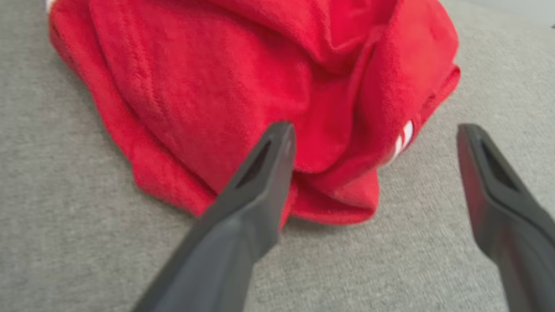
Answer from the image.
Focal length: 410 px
[request] Order pixel x=298, y=293 and pixel x=379, y=99 by distance to the camera: which is closest?
[reply] pixel x=379, y=99
[request] If you measured from the camera, would pixel x=328, y=251 or pixel x=265, y=71 be closer?
[reply] pixel x=265, y=71
[request] So how far is pixel x=261, y=48 from pixel x=232, y=18, in metres? Just the number.
[reply] 0.018
